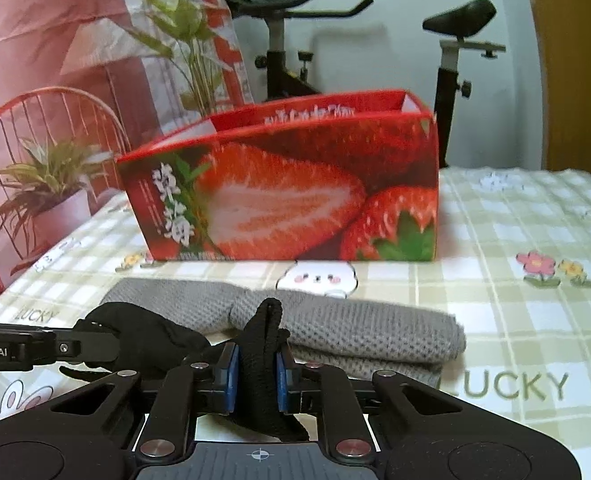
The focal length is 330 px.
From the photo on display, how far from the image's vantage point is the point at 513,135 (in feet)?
3.36

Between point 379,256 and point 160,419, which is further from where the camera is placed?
point 379,256

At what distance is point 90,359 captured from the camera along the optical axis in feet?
0.53

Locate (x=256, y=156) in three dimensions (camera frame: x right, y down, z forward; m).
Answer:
(-0.031, -0.069, 0.268)

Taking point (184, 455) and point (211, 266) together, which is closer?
point (184, 455)

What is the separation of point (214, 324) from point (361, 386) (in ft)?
0.54

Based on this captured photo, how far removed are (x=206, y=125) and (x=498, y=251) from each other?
0.42m

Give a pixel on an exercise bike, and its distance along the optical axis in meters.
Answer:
[450,59], 0.793 meters

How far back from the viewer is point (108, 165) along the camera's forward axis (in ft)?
2.14

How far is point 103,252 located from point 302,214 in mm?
310

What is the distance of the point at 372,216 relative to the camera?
27.1 centimetres

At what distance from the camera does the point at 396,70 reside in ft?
3.71

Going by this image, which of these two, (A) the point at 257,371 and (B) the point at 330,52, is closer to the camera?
(A) the point at 257,371

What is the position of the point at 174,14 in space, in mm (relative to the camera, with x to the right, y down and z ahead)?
(-310, -643, 730)

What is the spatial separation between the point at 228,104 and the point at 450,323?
3.146ft

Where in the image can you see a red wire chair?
[4,139]

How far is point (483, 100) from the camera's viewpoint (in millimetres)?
1024

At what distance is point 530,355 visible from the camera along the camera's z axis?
0.17 meters

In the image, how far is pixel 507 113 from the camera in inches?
39.33
